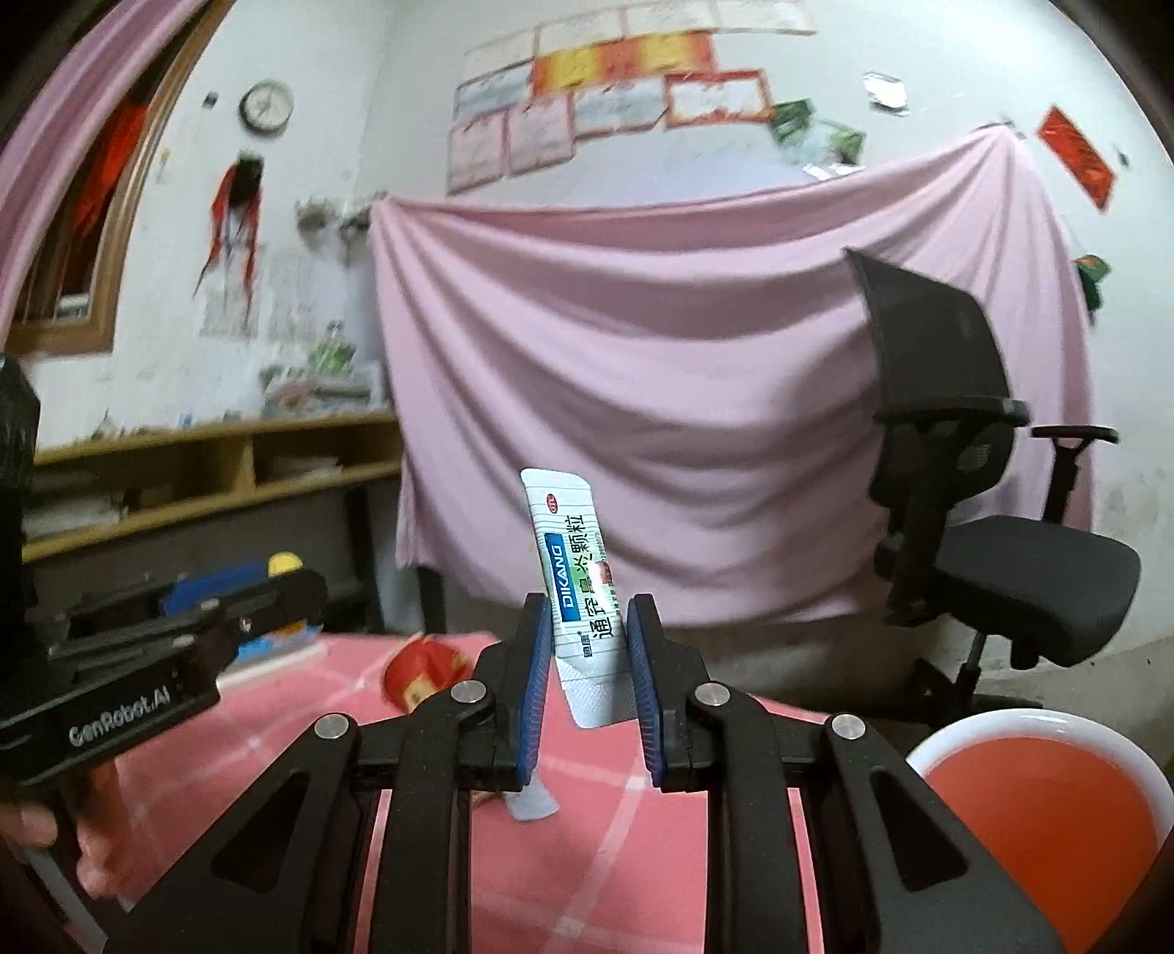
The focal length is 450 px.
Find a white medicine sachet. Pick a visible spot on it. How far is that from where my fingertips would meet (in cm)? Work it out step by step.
Where the fingertips would meet: at (586, 614), depth ≈ 12.9 cm
White medicine sachet: at (593, 664), depth ≈ 11.1 cm
Ahead = object depth - fingertip depth = 11.1 - 12.9 = -1.8 cm
Right of the fingertips ≈ 0.2 cm
Down from the fingertips ≈ 0.9 cm
Total distance = sqrt(ahead^2 + right^2 + down^2) = sqrt((-1.8)^2 + 0.2^2 + 0.9^2) = 2.0 cm
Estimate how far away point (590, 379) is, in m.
0.940
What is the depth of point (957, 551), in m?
0.468
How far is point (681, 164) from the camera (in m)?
0.864
